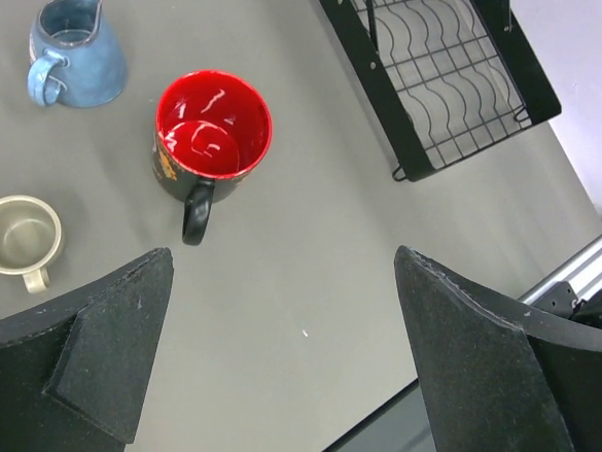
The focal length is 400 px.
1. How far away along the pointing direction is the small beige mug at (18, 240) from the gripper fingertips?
about 13.7 centimeters
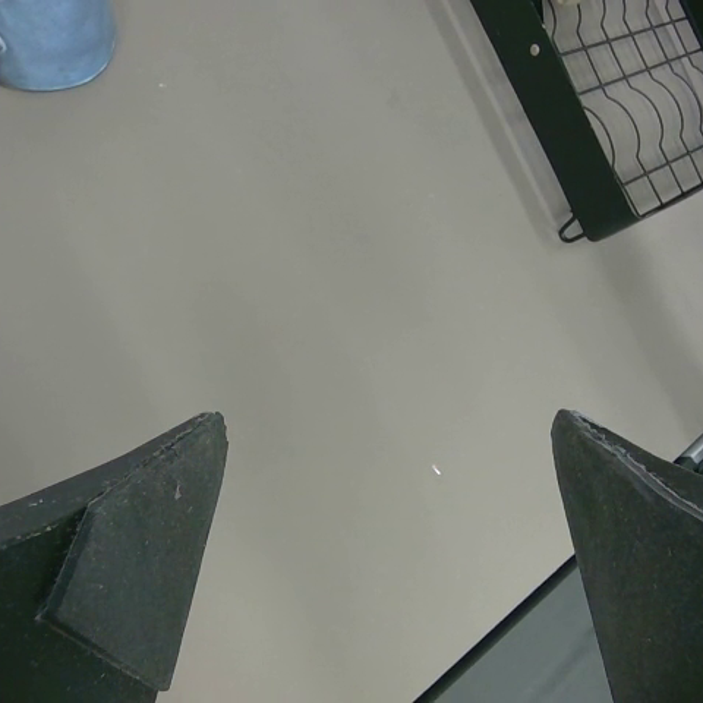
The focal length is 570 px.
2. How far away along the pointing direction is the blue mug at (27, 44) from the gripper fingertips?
about 23.6 centimeters
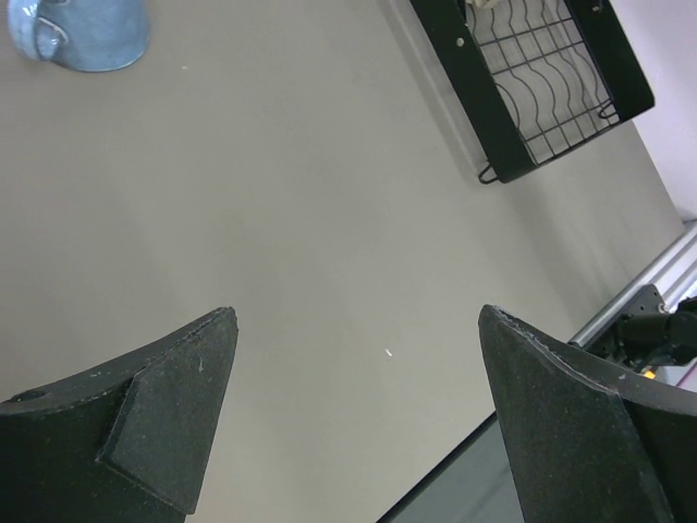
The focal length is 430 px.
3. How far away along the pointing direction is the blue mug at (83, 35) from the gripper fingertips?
about 23.4 centimeters
